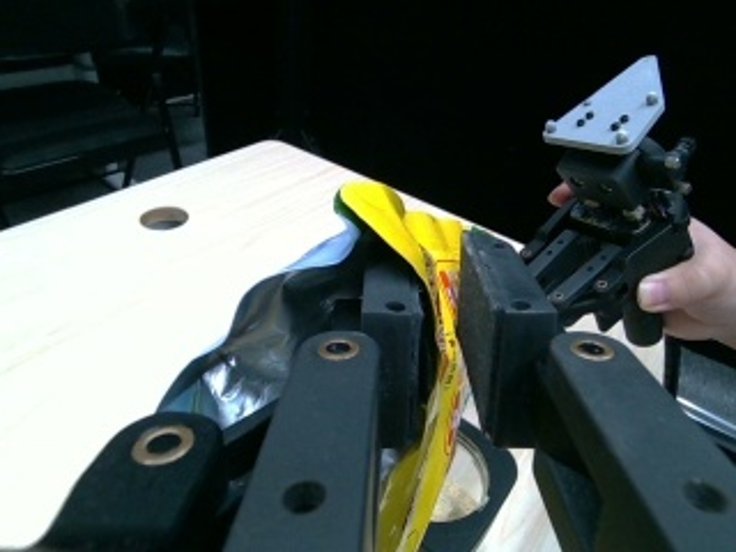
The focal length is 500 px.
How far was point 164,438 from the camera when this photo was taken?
0.201 ft

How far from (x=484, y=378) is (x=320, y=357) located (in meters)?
0.030

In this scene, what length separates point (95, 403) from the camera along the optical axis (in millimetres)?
366

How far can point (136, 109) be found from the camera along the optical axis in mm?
1316

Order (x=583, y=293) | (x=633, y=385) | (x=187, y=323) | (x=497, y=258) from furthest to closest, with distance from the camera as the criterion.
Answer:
(x=187, y=323) > (x=583, y=293) > (x=497, y=258) > (x=633, y=385)

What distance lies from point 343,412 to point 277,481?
0.041 ft

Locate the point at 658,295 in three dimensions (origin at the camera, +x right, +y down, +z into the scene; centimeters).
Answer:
(15.2, 1.0, 25.0)

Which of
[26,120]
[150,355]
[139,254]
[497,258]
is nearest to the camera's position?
[497,258]

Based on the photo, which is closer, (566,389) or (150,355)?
(566,389)

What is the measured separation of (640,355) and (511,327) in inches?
17.74

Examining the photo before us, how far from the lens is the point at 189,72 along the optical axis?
192.1 cm

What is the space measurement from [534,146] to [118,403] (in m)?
1.040

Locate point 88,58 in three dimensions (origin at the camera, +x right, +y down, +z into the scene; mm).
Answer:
(-852, -666, 1582)

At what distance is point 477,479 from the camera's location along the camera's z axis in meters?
0.267

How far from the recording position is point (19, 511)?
0.303 metres

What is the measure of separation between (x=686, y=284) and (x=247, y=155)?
599 mm

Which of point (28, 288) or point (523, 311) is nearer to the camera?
point (523, 311)

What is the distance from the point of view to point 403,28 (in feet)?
4.051

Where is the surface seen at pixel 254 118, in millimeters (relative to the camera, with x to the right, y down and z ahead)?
(-375, -525, 1690)

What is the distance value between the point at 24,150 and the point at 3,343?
86.8cm

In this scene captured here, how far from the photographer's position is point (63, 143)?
3.719ft

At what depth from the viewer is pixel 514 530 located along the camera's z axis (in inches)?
12.38

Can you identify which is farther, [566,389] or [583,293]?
[583,293]
